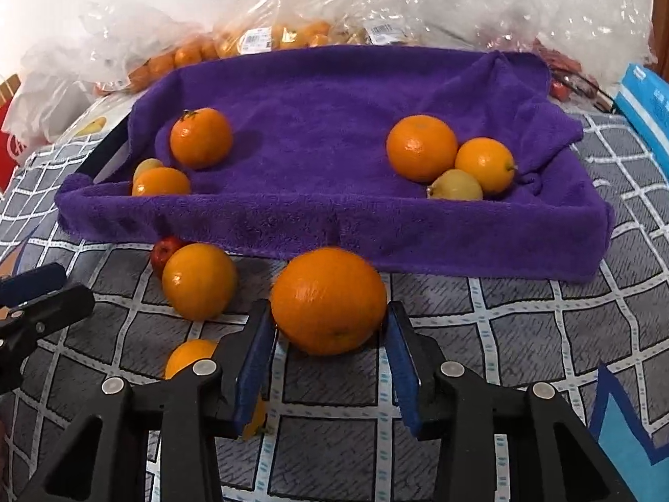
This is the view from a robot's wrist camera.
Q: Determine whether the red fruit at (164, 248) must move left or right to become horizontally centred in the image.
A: right
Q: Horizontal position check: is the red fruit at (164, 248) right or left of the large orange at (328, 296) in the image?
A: left
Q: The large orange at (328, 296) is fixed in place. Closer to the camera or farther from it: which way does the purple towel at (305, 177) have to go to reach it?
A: closer
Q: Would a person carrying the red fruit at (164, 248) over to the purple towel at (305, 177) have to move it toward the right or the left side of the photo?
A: right
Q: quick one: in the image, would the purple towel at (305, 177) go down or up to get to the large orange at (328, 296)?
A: down
